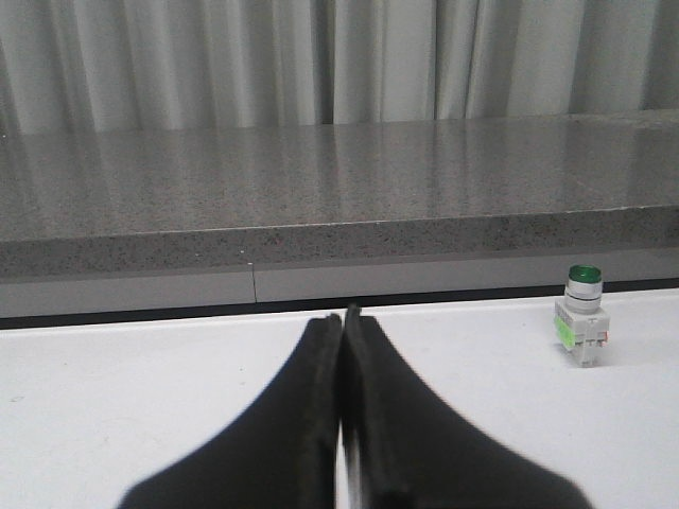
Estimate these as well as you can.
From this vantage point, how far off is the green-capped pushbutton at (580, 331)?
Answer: 42.3 cm
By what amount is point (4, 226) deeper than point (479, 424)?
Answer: 16.8 cm
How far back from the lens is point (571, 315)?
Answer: 42.8 cm
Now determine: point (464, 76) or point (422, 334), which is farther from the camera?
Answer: point (464, 76)
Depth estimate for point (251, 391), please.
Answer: 42.7 cm
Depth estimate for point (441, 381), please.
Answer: 42.8 cm
